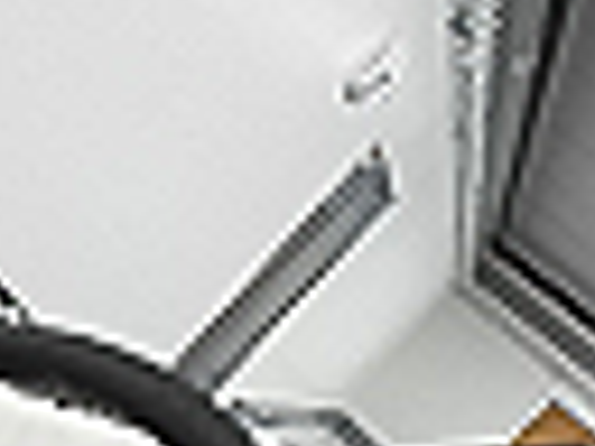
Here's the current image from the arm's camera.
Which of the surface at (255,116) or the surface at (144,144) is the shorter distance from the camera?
The nearer one is the surface at (144,144).
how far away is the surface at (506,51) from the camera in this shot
Depth: 1.85m.
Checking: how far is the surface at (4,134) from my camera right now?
0.84m.
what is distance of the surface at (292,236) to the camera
It's about 1.88m away.
